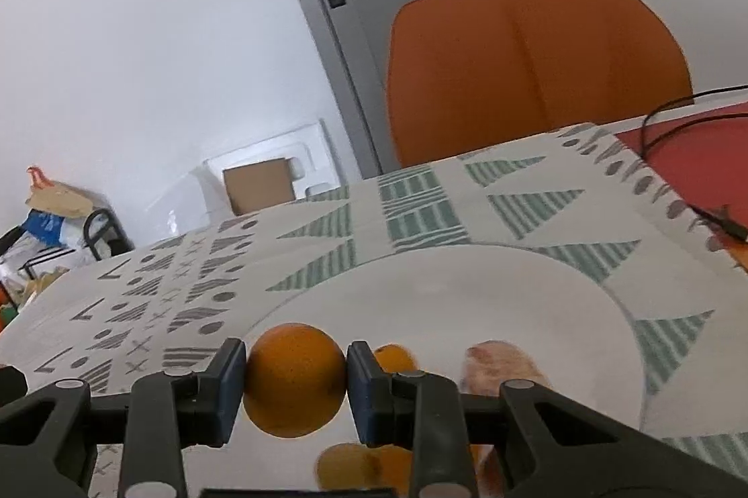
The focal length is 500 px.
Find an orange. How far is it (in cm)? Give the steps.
Position in the image: (297, 376)
Endpoints: (295, 323), (295, 437)
Size in pixels = 437 - 323 = 114 px
Actual size ≈ 3.0 cm
Depth = focal length · actual size / size in pixels = 500 · 3.0 / 114 = 13.2 cm
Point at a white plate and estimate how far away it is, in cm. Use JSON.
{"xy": [436, 301], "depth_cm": 26.8}
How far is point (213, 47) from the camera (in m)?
1.637
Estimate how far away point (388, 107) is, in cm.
67.1
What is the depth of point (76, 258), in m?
1.849
